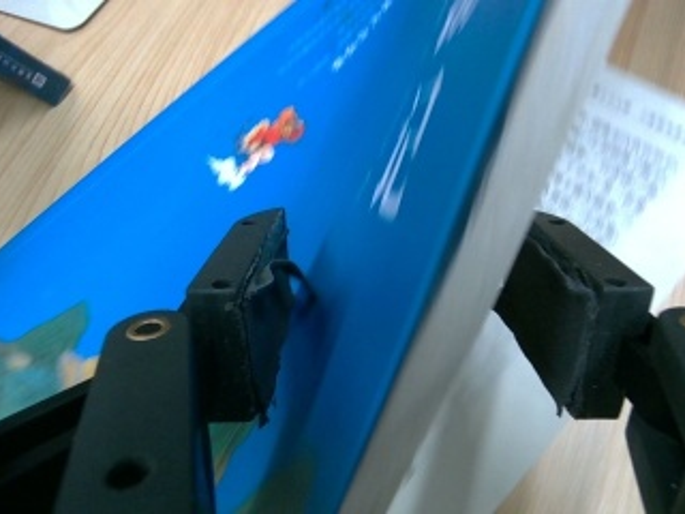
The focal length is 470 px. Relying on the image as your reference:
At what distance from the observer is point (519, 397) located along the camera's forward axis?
5.54 inches

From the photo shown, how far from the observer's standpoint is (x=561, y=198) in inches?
6.43

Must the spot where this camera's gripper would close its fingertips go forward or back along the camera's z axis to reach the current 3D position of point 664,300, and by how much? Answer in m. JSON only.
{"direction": "forward", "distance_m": 0.032}

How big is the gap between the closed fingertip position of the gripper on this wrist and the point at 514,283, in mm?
25

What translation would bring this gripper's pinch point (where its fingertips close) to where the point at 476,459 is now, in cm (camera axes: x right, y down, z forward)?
(2.4, 5.9, 2.6)

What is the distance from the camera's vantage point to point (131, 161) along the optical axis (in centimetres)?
20.4

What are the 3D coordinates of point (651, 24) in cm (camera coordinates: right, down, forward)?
(13.1, -9.9, 18.8)

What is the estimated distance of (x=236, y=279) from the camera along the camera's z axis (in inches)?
3.17

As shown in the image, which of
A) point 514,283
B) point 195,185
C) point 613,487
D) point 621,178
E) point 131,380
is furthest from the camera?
point 195,185

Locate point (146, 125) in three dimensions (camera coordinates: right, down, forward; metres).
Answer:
(-0.087, -0.059, 0.213)

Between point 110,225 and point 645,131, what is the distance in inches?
8.37

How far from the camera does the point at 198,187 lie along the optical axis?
0.620 ft

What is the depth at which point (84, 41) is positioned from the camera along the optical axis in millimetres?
252

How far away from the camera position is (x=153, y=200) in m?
0.193

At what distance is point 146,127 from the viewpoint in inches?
8.34

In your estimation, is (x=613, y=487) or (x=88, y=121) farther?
(x=88, y=121)

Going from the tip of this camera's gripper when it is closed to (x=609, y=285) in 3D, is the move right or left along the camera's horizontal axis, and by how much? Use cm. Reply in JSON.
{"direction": "right", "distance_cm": 2.5}

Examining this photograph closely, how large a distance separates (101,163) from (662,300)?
0.225 metres

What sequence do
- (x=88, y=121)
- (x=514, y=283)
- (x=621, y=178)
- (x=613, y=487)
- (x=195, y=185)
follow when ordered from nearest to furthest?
1. (x=514, y=283)
2. (x=613, y=487)
3. (x=621, y=178)
4. (x=195, y=185)
5. (x=88, y=121)

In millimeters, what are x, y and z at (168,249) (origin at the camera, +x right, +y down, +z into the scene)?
(-66, -3, 181)

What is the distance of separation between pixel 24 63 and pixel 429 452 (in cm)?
23.7

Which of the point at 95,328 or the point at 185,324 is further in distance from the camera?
the point at 95,328

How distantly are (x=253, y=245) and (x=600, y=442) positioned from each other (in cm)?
11.6

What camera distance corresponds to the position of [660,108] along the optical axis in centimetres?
17.1

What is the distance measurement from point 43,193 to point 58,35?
4.11 inches

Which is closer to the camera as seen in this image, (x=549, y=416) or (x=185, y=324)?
(x=185, y=324)

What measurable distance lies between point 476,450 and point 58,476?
11.0 cm
